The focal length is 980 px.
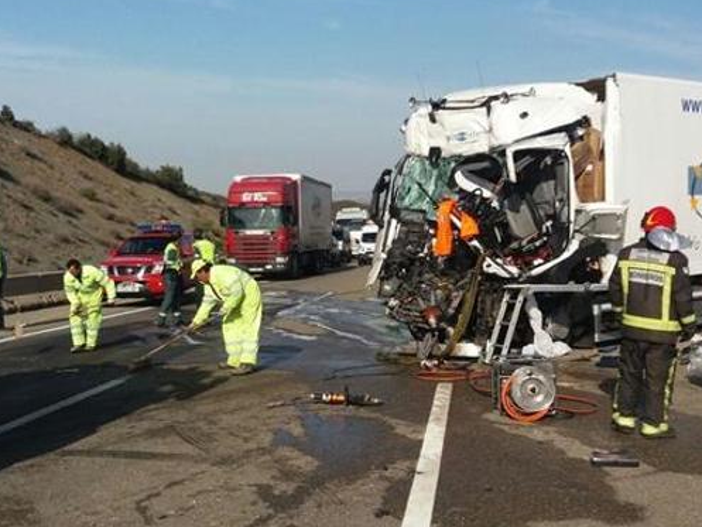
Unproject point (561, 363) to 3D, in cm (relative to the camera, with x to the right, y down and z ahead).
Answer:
(245, 117, 1148)

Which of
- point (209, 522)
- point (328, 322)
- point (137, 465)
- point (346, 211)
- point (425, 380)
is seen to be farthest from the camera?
point (346, 211)

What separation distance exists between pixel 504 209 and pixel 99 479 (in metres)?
6.00

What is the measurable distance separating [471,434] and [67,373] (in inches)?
211

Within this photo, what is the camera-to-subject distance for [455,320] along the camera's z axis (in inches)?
433

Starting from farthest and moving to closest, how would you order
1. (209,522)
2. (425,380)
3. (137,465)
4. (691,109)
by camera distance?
(691,109)
(425,380)
(137,465)
(209,522)

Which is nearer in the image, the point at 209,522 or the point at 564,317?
the point at 209,522

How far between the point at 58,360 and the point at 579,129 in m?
7.01

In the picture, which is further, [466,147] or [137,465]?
[466,147]

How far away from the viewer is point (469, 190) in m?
11.1

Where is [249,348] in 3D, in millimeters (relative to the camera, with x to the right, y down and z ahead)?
(-1149, 956, 10997)

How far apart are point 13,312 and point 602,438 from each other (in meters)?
15.0

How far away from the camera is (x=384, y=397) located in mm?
9467

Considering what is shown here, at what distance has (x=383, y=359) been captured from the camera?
461 inches

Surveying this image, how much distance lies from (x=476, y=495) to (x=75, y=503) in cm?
246

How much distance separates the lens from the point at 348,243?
46.4 m

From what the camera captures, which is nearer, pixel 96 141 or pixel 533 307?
pixel 533 307

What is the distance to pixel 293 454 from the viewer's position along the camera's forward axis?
23.6ft

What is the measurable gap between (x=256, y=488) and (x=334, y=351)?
660 cm

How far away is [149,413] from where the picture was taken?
8683 mm

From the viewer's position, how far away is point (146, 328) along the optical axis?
1621cm

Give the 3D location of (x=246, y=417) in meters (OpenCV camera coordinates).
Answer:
(-0.91, 1.34, 8.49)

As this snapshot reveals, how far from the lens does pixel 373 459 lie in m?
7.03
